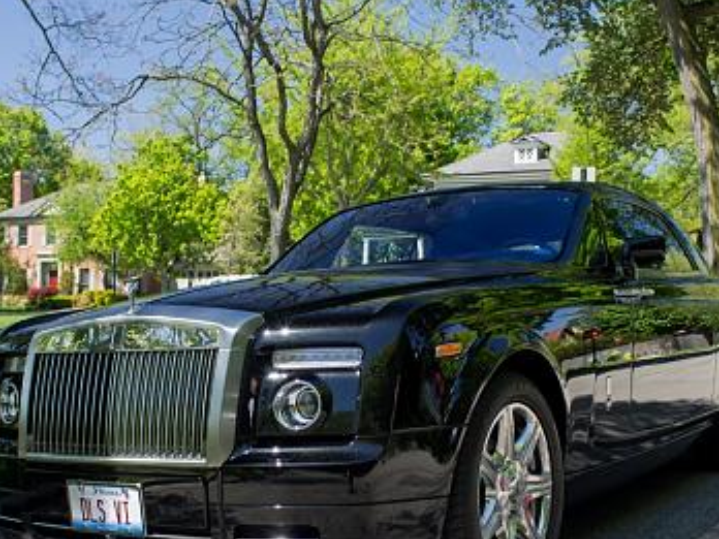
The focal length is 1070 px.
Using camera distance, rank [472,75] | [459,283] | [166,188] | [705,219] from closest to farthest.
[459,283], [705,219], [472,75], [166,188]

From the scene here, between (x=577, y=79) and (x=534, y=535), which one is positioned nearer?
(x=534, y=535)

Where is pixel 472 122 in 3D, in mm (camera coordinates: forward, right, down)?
(65349, 6840, -8893)

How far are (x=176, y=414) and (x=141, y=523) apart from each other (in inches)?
15.2

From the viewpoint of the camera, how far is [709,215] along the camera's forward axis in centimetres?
2139

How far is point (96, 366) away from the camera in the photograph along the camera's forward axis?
3.84 m

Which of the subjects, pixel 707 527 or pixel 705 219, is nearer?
pixel 707 527

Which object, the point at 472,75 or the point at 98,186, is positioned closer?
the point at 472,75

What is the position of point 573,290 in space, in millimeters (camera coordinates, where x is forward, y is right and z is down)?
(4668, 933, 91)

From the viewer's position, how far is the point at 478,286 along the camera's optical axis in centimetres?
418

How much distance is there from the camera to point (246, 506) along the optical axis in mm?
3372

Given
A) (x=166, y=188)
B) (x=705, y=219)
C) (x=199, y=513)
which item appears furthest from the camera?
(x=166, y=188)

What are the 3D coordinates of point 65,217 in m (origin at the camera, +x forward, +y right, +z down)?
(65.40, -17.94, -3.14)

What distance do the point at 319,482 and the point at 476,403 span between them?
2.29 feet

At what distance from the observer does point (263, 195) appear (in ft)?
193

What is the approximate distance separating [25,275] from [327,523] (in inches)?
3009

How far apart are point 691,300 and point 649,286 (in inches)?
26.5

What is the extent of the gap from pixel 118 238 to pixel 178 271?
9.27 m

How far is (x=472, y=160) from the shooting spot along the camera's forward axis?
58022mm

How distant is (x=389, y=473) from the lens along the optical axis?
3376 millimetres

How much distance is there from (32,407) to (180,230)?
55822mm

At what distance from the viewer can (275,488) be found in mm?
3341

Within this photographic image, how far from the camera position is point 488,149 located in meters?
60.6
